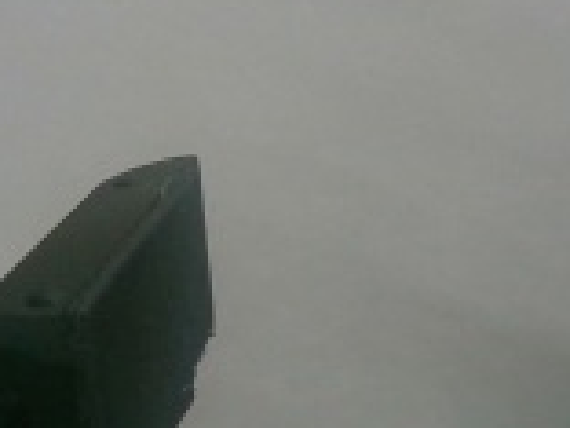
Depth to the spot at pixel [23, 64], please. Report lengths in centimeters.
18.2 cm

Could you estimate how far the spot at pixel [96, 104] is from the camera? Report lengths in centimeters.
17.3 cm

Give me the direct distance from the spot at pixel [96, 104] to the spot at pixel [235, 195]. Report lengths in centimeters.
3.9 cm

Estimate the distance between the camera and the spot at pixel [425, 137]. Report lengths in centimeters.
15.5 cm

How far is the spot at pixel [137, 257] from where the picture was taken? Report lengths in centimeters.
8.3 cm

